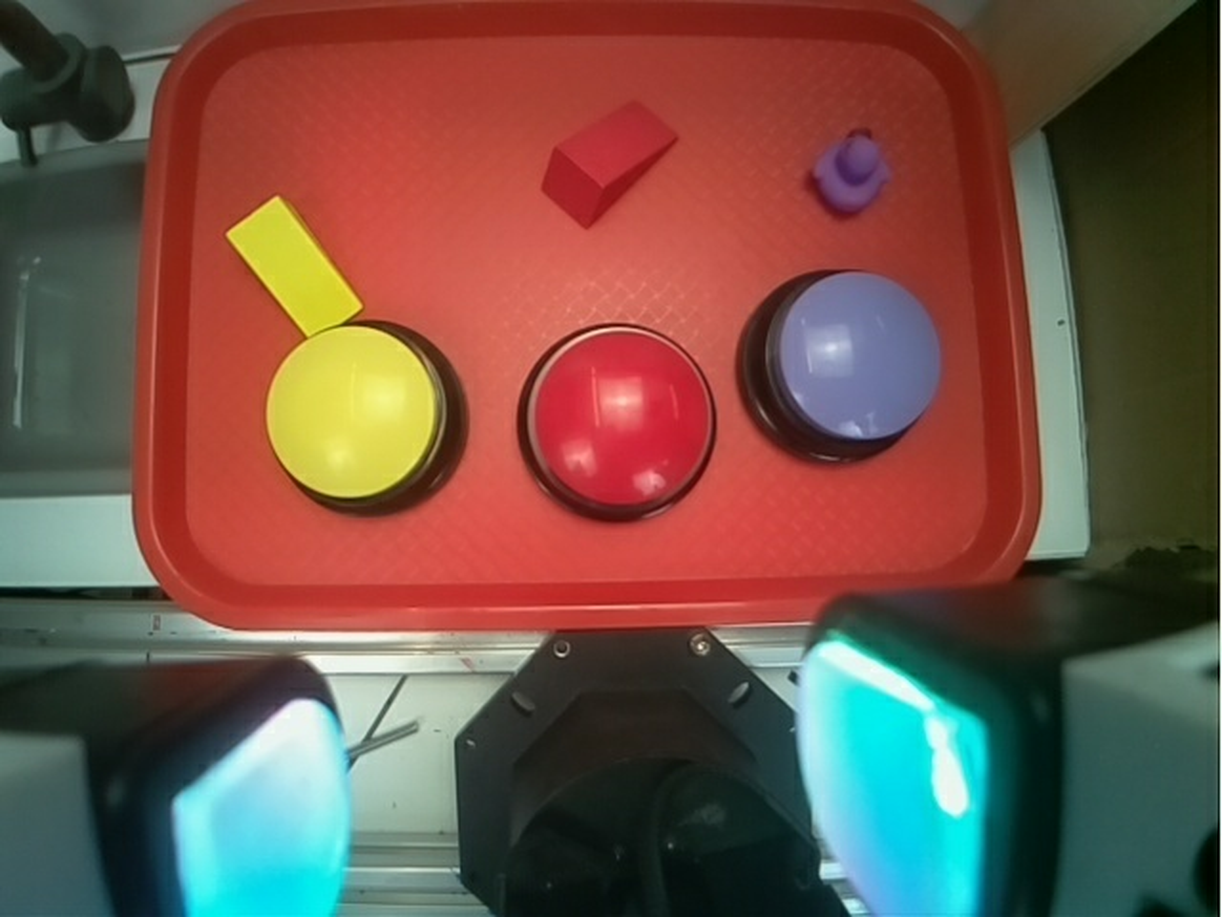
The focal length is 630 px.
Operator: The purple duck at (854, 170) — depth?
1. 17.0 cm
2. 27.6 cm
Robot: 2.
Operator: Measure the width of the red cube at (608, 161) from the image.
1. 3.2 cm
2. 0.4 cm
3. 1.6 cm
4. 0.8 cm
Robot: 1.
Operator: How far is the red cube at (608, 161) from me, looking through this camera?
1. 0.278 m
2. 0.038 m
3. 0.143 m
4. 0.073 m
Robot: 1.
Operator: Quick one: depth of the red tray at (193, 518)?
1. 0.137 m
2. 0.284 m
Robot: 2.
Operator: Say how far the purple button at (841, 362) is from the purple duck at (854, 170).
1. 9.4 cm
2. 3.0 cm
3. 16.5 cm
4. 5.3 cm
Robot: 1.
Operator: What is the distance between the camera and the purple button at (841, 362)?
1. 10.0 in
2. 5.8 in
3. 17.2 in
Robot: 1.
